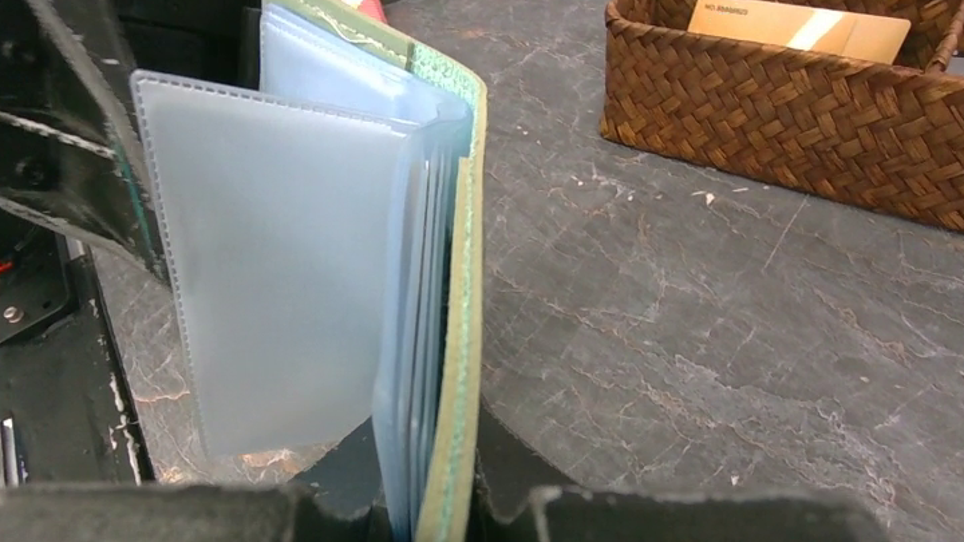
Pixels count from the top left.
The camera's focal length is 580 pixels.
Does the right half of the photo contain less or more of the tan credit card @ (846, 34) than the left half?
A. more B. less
A
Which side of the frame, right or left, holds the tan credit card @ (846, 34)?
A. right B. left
A
